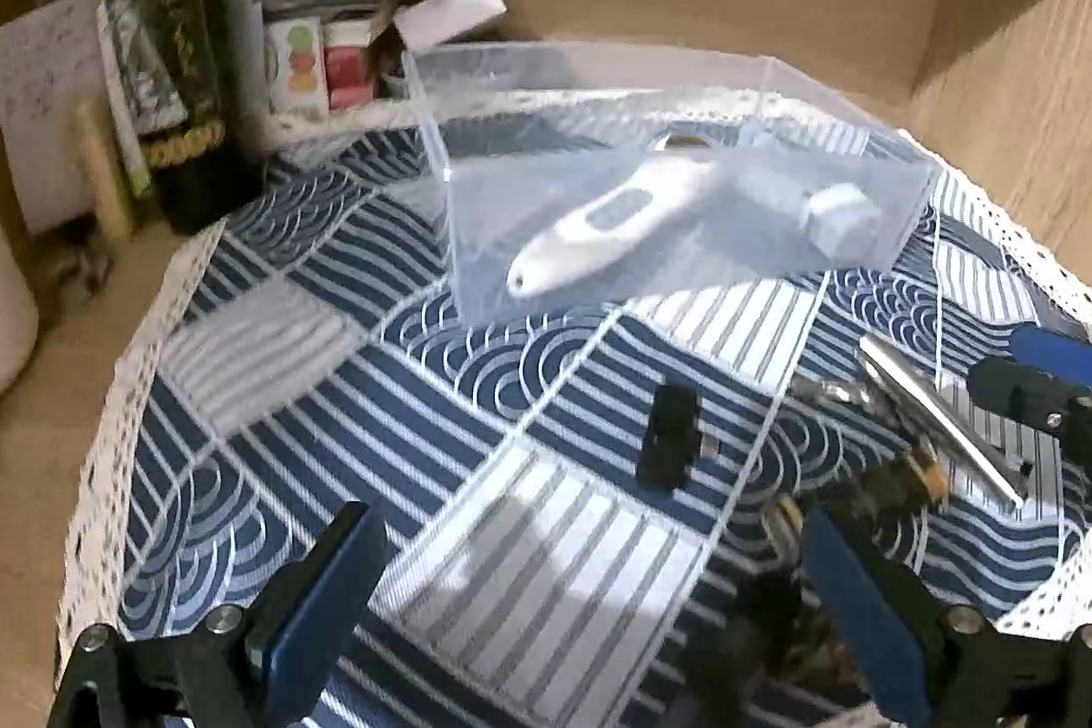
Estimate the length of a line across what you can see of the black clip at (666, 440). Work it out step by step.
True size ≈ 2.1 cm
Edges: (644, 435), (703, 450)
Size in the image = √((703 - 644)² + (450 - 435)²) = 61 px
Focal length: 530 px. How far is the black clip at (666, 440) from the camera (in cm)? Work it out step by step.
Distance = focal length · true size / size in the image = 530 · 2.1 / 61 = 18.2 cm
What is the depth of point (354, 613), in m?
0.09
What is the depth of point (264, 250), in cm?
22.5
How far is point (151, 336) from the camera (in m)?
0.18
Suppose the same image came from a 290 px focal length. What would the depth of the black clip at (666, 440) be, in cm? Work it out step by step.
Distance = focal length · true size / size in the image = 290 · 2.1 / 61 = 10.0 cm
